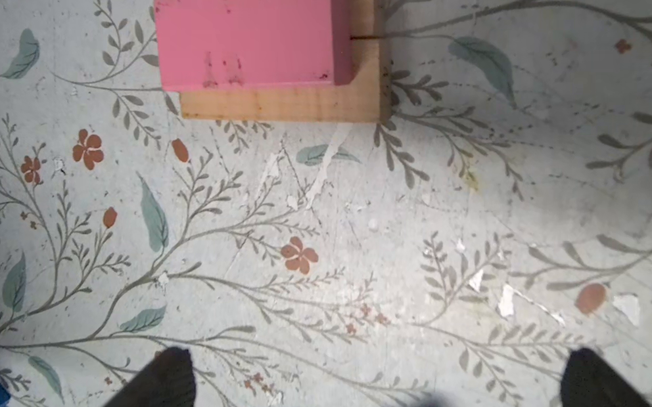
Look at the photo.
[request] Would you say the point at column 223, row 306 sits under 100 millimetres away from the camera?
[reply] no
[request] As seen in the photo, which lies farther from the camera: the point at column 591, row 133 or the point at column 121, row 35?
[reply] Probably the point at column 121, row 35.
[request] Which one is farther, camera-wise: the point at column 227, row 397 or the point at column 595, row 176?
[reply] Farther: the point at column 227, row 397
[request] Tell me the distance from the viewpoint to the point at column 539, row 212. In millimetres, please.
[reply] Roughly 138 millimetres from the viewpoint.
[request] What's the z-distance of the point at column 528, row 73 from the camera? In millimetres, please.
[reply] 127 millimetres, roughly.
